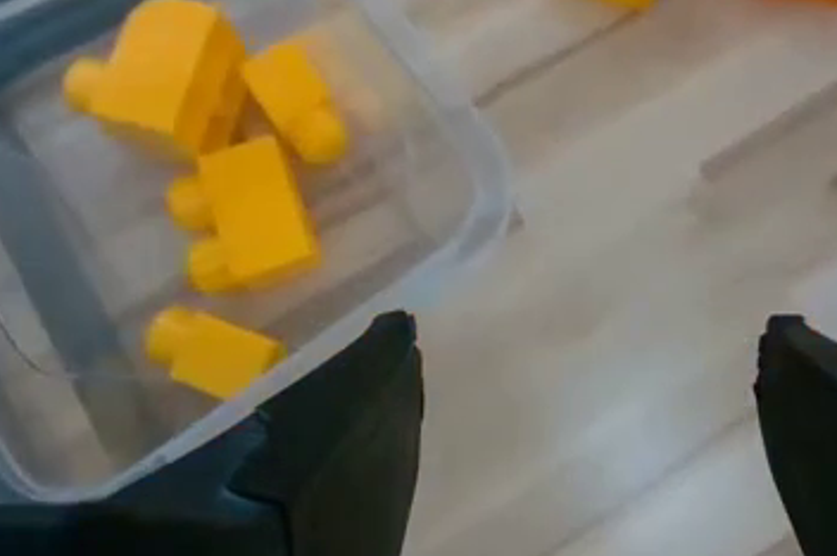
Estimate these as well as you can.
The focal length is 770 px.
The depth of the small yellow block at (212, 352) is 345 millimetres.
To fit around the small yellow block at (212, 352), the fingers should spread 31 millimetres.
